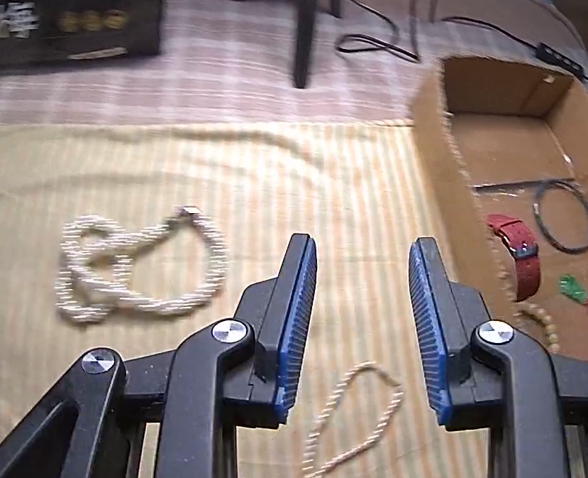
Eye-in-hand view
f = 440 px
[request] How far is the spot at (301,138) from where the picture was taken? (in millimeters) Just the number.
[reply] 313
[request] Hey, which is nearer the camera, the spot at (374,119) or the spot at (127,166)?
[reply] spot at (127,166)
[request] Please estimate how far the spot at (531,96) lies from the spot at (222,251). (in millimeters) Just the number.
[reply] 307
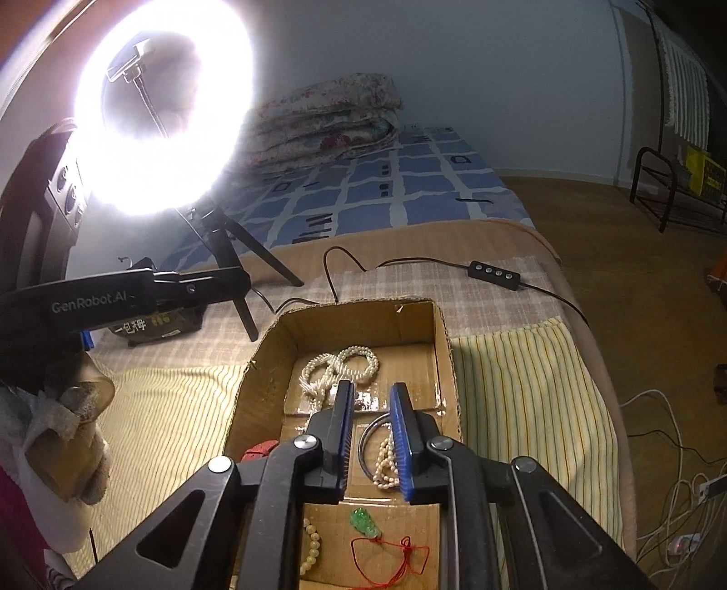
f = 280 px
[request] How far is the spot at (287,170) from where the picture was taken? (in millimeters) Just the number.
[reply] 955
[request] Hey, which is nearer the camera, the spot at (534,281) or the spot at (243,213)?
[reply] spot at (534,281)
[request] Please estimate how far the spot at (367,297) lies from the spot at (318,131). (in millimeters) Just the number.
[reply] 820
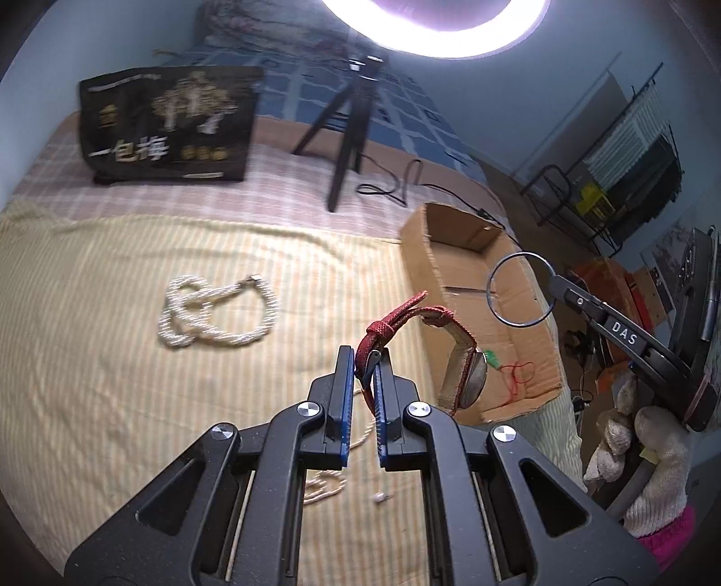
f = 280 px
[request] How far is the spot at (333,350) from where the picture was taken? (in millimeters) Just the number.
[reply] 253
[request] Hey, which is nearer the camera, the spot at (193,175) or the spot at (454,270)?
[reply] spot at (193,175)
[request] Please estimate how far the spot at (548,298) lies from the spot at (193,175). (in millimeters) Just the number.
[reply] 1433
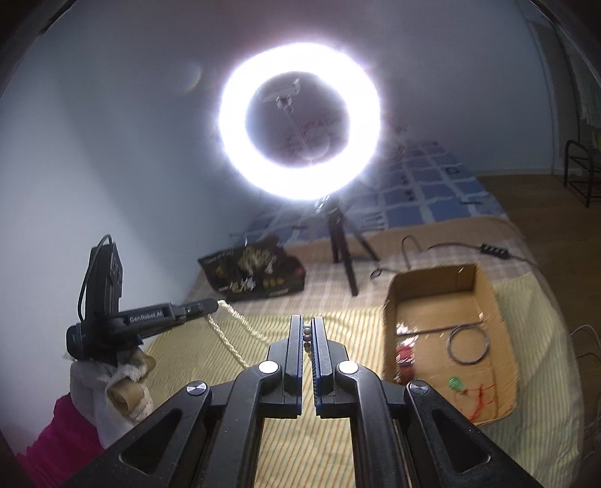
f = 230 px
[request] How far is the spot at (448,241) from where the picture was taken? (in millimeters) Just the number.
[reply] 468
[request] Hey, which is nearer the camera, the spot at (119,289) or the spot at (289,286)?
[reply] spot at (119,289)
[request] Please estimate how far the spot at (278,125) lies from the spot at (353,73). (in millimeters) Just the number.
[reply] 154
